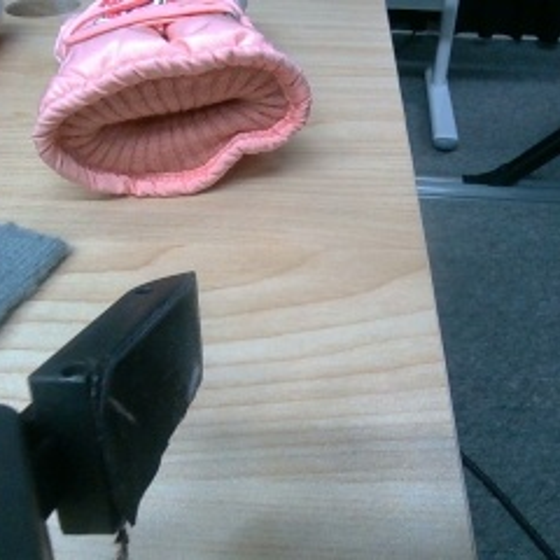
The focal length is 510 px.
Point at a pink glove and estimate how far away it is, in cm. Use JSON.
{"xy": [173, 96], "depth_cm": 17.8}
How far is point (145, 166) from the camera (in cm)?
19.7
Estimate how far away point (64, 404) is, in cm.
6.2
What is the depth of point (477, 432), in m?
0.786
